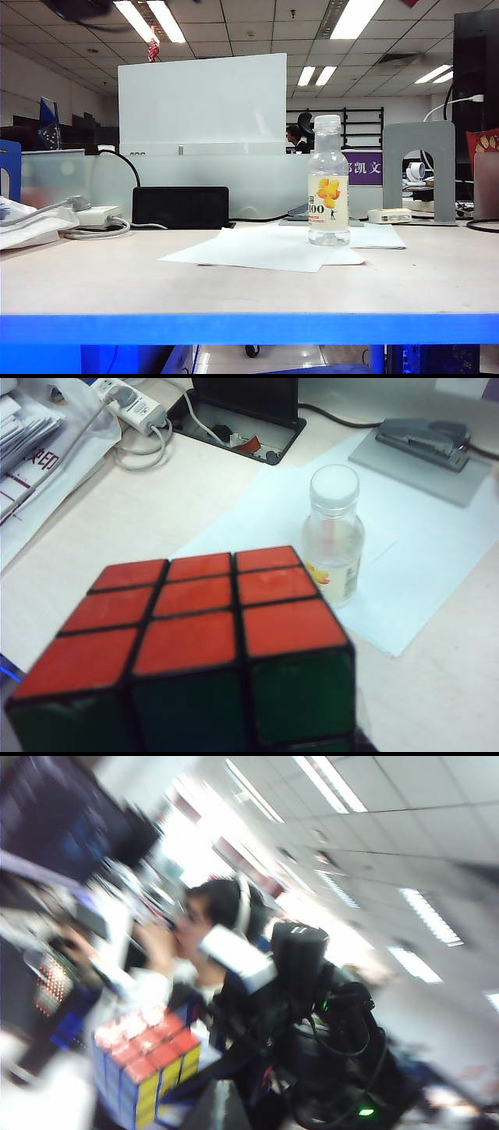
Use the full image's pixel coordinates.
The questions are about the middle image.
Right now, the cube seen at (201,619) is 1.2 inches from the gripper tips.
